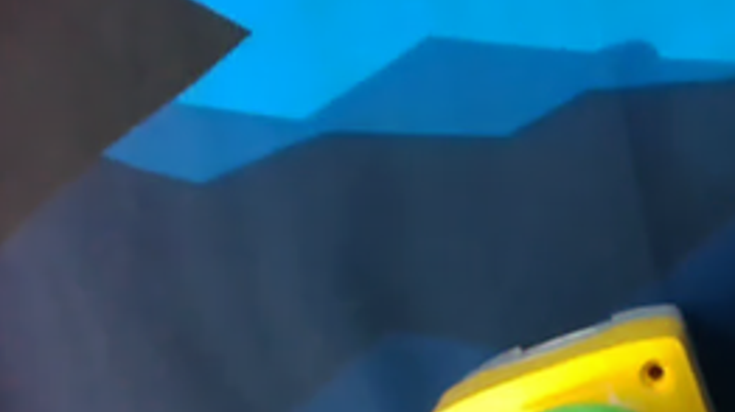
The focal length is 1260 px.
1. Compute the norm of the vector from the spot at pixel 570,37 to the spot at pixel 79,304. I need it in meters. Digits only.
0.175
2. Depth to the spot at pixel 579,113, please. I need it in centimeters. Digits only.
37.5
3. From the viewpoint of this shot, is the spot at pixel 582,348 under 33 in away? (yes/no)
yes
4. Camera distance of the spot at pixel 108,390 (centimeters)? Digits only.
41.8
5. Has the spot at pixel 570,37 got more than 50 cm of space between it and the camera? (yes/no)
no
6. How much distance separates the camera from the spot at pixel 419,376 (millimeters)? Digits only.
393
